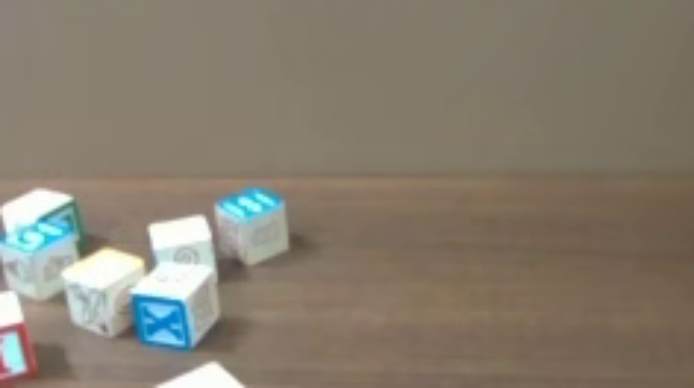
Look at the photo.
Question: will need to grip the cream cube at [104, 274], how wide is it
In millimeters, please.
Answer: 36 millimeters

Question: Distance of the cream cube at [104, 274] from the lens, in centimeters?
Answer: 47.2 centimeters

